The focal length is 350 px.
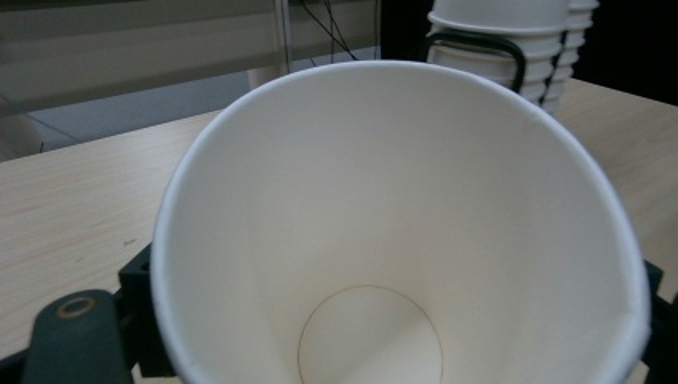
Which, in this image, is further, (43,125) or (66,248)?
(43,125)

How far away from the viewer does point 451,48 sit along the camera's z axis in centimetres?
22.8

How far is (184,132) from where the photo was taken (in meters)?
0.41

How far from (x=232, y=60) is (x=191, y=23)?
0.725 feet

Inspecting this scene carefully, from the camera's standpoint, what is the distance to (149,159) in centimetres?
35.7

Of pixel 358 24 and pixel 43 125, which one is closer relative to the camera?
pixel 43 125

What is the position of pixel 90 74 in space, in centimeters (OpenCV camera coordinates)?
(-98.8, -46.9, 136.7)

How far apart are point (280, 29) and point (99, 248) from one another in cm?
157.1

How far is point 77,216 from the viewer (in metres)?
0.28

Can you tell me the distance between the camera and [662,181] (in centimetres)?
30.5

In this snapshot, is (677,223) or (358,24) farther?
(358,24)

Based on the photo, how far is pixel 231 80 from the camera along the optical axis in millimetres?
1986

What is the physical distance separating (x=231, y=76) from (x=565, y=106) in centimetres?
186.3

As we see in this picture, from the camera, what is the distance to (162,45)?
1.42 m

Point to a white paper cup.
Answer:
(400, 240)

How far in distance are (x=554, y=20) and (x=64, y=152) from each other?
1.504ft

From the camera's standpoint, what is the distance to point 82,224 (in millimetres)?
275

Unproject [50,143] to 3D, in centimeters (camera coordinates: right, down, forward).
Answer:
(-125.0, -21.4, 148.9)
